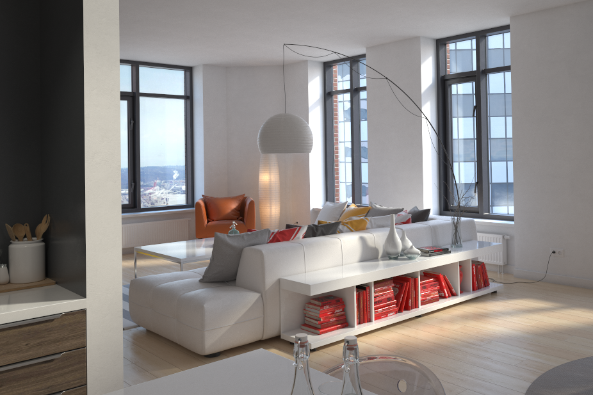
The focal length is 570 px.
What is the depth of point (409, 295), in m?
4.994
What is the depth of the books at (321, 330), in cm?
444.1
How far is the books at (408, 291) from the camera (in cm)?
503.4
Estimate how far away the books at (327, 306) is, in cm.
446.0
